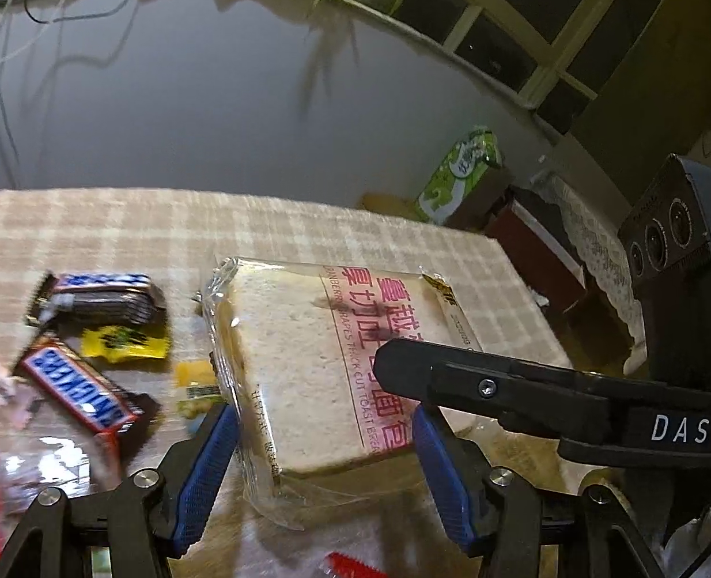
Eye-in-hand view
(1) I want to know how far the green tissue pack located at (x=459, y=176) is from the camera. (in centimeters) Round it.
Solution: 76
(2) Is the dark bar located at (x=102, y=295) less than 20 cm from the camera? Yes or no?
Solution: Yes.
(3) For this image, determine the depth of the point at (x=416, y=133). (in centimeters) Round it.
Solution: 71
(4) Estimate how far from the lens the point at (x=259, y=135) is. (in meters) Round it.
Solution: 0.58
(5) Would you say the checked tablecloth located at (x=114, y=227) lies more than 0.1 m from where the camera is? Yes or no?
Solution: Yes.
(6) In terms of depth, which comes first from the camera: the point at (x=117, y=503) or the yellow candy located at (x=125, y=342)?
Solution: point at (x=117, y=503)
